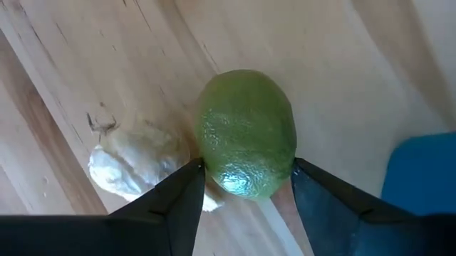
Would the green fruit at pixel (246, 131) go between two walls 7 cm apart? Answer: yep
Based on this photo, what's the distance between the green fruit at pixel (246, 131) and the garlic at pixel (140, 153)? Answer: 4.6 cm
